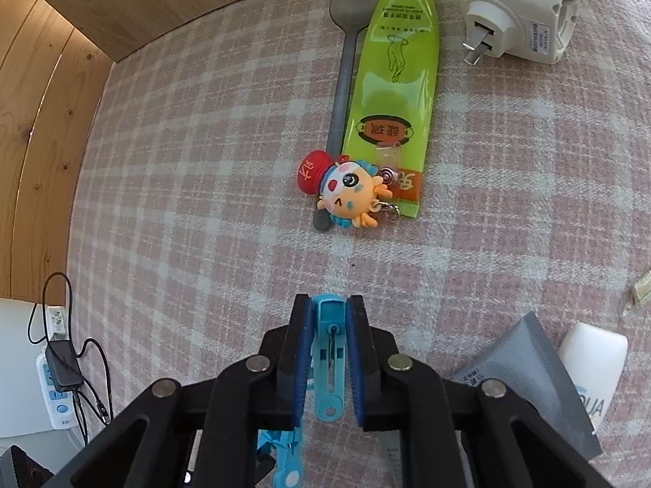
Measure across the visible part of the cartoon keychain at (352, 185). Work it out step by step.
Actual span ≈ 2.8 cm
Opposite edges: (327, 211), (372, 165)
Span in the image = √((372 − 327)² + (211 − 165)²) = 64 px
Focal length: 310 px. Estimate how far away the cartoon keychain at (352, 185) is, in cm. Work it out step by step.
Distance from the camera = focal length × actual span / span in the image = 310 × 2.8 / 64 = 13.6 cm
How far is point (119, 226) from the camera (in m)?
0.23
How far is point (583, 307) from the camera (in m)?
0.09
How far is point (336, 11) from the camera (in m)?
0.17
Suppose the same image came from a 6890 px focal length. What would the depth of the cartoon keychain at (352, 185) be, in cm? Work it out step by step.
Distance from the camera = focal length × actual span / span in the image = 6890 × 2.8 / 64 = 301.4 cm
